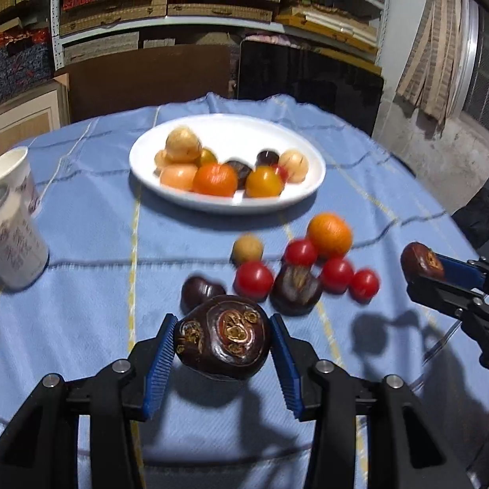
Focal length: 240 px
Query: Does the tan fruit located at <248, 248> miss out on being the more distant of it and the dark brown round fruit located at <223, 339> from the lens?
A: no B: yes
Result: A
Query: Would the camera flash's light be weaker by the time it reached the tan fruit located at <248, 248> than at the dark brown round fruit located at <223, 339>?
A: no B: yes
Result: B
